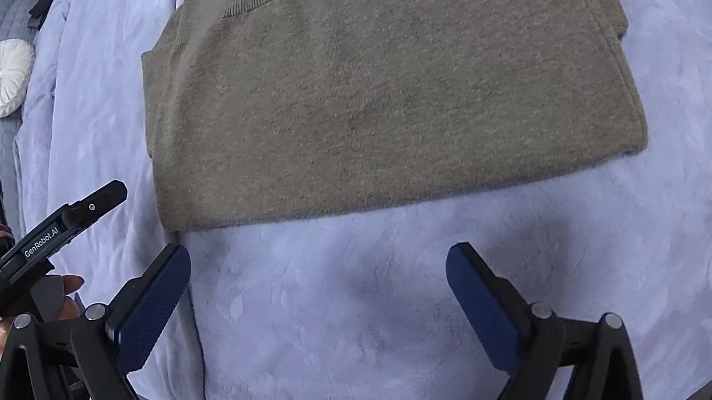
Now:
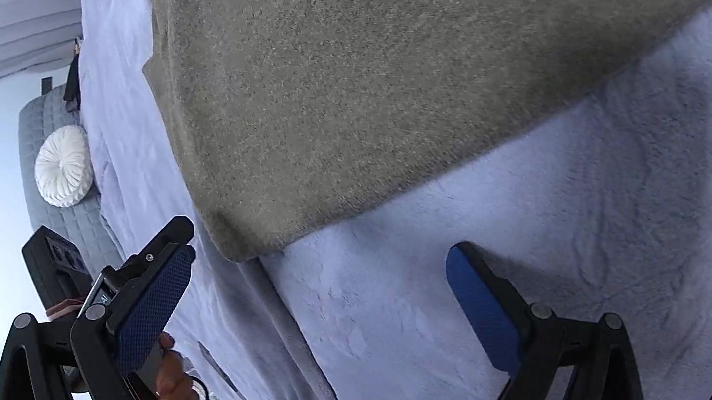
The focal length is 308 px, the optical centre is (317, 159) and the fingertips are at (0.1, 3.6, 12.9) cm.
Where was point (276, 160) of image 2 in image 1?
[229, 175]
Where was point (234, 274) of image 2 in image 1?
[151, 239]
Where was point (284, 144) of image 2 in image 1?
[238, 168]
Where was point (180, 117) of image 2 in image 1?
[171, 116]
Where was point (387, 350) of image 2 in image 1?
[256, 316]
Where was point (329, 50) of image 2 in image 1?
[289, 133]
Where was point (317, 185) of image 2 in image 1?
[252, 199]
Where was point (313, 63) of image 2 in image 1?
[278, 135]
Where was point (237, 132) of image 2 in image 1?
[209, 147]
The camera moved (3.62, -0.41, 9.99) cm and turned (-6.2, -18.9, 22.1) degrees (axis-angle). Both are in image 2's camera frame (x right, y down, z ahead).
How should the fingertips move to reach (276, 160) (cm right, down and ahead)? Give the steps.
In image 1: (229, 175)
Lens distortion: small
Corrected for the turn = (229, 175) rotated by (6.2, 18.9, -22.1) degrees = (336, 154)
Shift in x = 336 - 276 = 60 px
Pixels from centre = 336 - 317 = 19 px
Depth = (focal length · move right - pixels from centre · move ahead) / shift = (308 · 3.62 - 19 · 9.99) / 60 = (1114.96 - 189.81) / 60 = 925.15 / 60 = 15.4 cm
Right of the camera = (x - centre x) · depth / focal length = (276 - 317) · 15.4 / 308 = -2.0 cm
Down from the camera = (y - centre y) · depth / focal length = (160 - 159) · 15.4 / 308 = 0.1 cm
From the fingertips = (right, down, depth) - fingertips = (-2.0, 0.1, 15.4) - (0.1, 3.6, 12.9) = (-2.1, -3.5, 2.5) cm
Between the fingers? no
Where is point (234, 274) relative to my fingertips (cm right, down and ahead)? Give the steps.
In image 1: (151, 239)
Lens distortion: too large to triangulate
Estimated depth ≈ 23.2 cm
Right of the camera ≈ -6.7 cm
Down from the camera ≈ 9.4 cm
From the fingertips = (right, down, depth) - fingertips = (-6.7, 9.4, 23.2) - (0.1, 3.6, 12.9) = (-6.8, 5.8, 10.3) cm
Between the fingers? no
